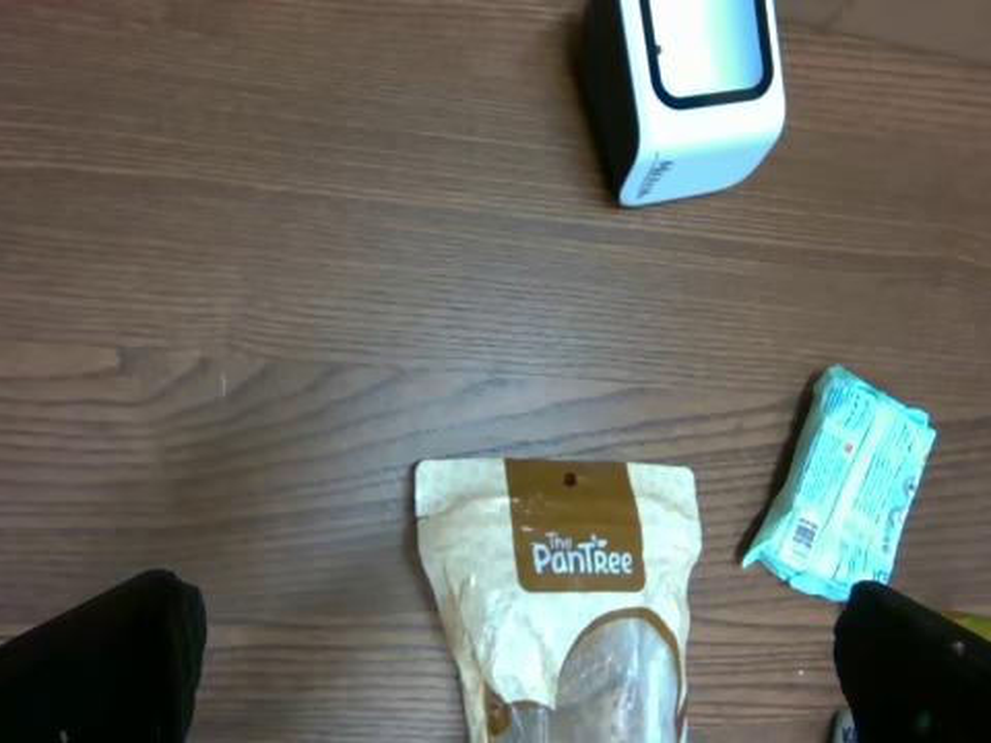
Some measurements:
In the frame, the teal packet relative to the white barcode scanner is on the right.
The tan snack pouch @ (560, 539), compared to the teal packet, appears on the left side in the image.
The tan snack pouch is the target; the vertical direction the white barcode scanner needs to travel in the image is down.
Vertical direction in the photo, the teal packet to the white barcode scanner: up.
